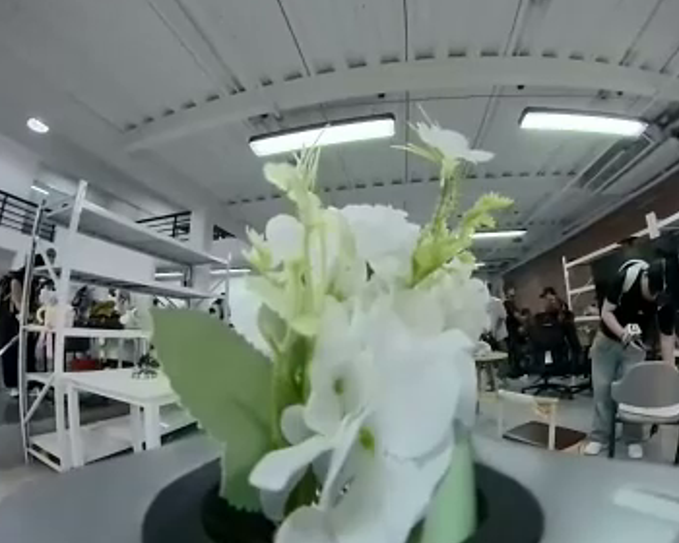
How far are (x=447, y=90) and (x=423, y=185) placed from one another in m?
1.684

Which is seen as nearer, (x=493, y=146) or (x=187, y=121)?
(x=187, y=121)

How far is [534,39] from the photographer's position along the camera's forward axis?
5.067ft

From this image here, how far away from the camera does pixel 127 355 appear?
4611 mm

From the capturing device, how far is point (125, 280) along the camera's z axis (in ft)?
6.455

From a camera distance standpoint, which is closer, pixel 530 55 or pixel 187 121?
pixel 530 55

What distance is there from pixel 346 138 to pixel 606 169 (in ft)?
10.491

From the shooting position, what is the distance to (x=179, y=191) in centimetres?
327.3

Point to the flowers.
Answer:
(361, 348)

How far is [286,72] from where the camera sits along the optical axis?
197.1 centimetres

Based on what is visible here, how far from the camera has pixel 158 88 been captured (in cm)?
194.1

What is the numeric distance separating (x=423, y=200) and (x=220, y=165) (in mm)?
2867

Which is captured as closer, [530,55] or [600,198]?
[530,55]

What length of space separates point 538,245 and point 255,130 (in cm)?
518.1

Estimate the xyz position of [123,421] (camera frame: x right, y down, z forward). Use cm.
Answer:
(-196.0, 135.5, 213.1)

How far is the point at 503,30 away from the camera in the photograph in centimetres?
151.9

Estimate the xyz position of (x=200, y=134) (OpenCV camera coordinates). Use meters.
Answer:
(-1.374, -1.364, 2.621)

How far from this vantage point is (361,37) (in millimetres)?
1685
